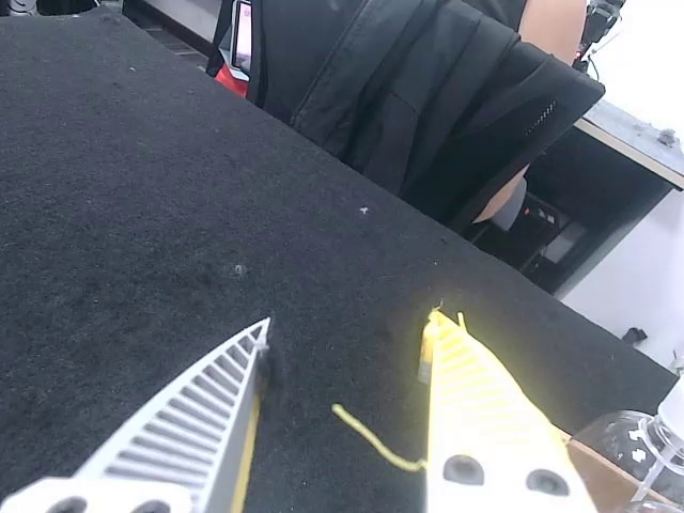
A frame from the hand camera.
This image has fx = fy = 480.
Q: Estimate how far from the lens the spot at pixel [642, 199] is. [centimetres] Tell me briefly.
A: About 162.7 cm from the camera.
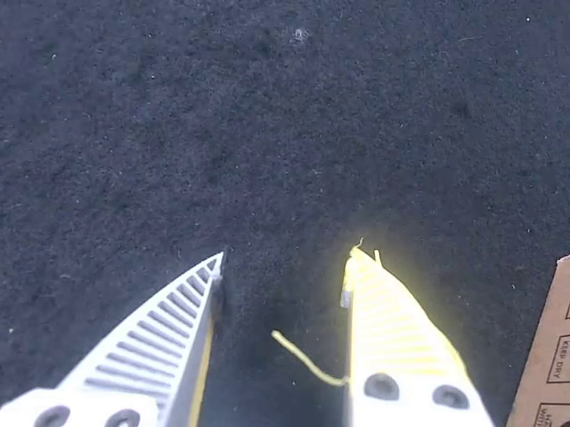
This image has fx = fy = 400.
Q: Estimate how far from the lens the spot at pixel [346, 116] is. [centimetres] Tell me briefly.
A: About 21.6 cm from the camera.
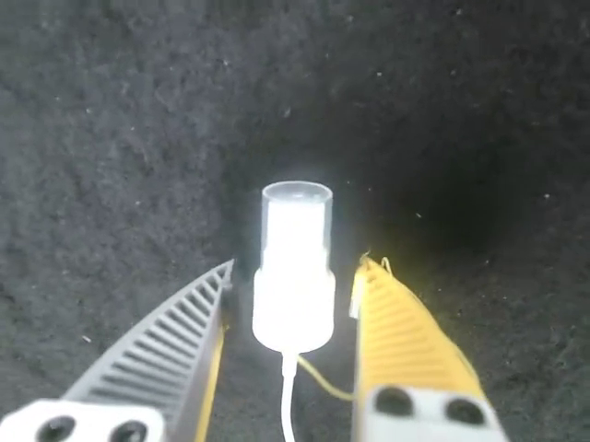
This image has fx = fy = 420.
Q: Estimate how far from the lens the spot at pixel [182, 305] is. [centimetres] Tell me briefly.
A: About 10.5 cm from the camera.
